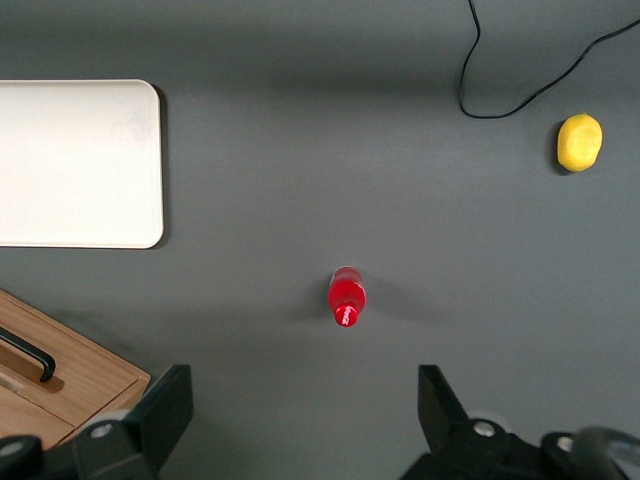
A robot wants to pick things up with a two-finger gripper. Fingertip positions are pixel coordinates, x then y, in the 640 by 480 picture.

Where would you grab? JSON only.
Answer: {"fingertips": [[318, 313], [372, 295]]}

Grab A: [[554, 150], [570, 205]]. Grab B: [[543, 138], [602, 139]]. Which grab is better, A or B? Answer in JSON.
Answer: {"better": "B", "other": "finger_hits_object"}

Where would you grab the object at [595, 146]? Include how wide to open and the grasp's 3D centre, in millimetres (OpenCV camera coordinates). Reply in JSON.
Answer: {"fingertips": [[562, 116], [579, 173]], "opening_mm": 90, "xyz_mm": [376, -145, 583]}

